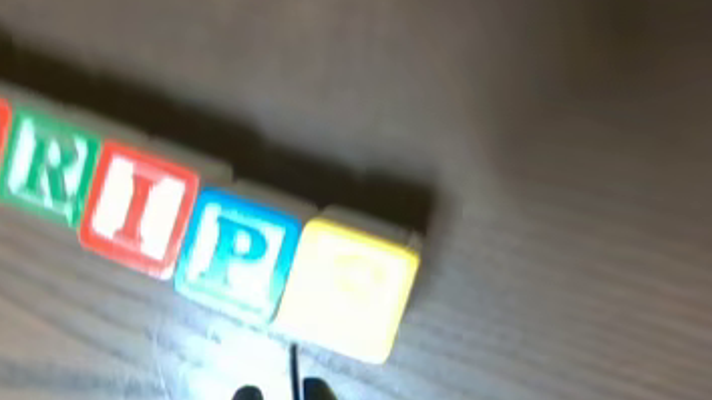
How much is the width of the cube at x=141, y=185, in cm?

I'd put it at 2.8 centimeters.

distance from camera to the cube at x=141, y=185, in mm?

177 millimeters from the camera.

